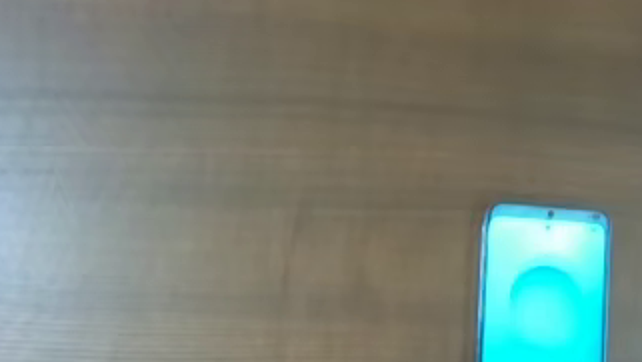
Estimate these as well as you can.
<question>Depth of the point at (83, 73) from the viewer in cm? Number only.</question>
<answer>34</answer>
<question>Depth of the point at (267, 287) from the viewer in cm? Number only.</question>
<answer>33</answer>
<question>Depth of the point at (499, 271) from the viewer in cm? Number only.</question>
<answer>32</answer>
<question>Depth of the point at (253, 49) from the viewer in cm? Number only.</question>
<answer>35</answer>
<question>Depth of the point at (413, 193) from the viewer in cm? Number only.</question>
<answer>34</answer>
